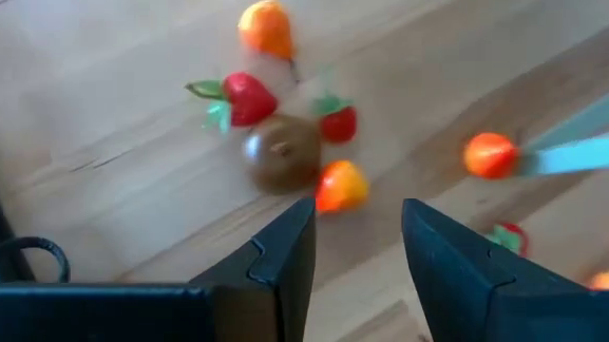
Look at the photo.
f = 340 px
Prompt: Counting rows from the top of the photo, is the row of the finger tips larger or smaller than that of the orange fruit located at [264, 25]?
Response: The row number is larger for the finger tips.

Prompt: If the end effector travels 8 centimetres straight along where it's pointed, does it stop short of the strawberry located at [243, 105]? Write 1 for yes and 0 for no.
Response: 1

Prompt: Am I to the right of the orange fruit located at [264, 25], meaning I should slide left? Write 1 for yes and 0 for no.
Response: 1

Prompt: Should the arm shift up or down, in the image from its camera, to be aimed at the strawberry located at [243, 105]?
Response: Head up to aim at the strawberry located at [243, 105].

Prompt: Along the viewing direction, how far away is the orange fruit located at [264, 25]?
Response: Around 20.1 centimetres.

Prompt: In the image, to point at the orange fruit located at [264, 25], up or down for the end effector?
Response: Go up.

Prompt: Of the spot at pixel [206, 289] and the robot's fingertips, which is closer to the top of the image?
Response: The robot's fingertips are nearer the top of the image than the spot at pixel [206, 289].

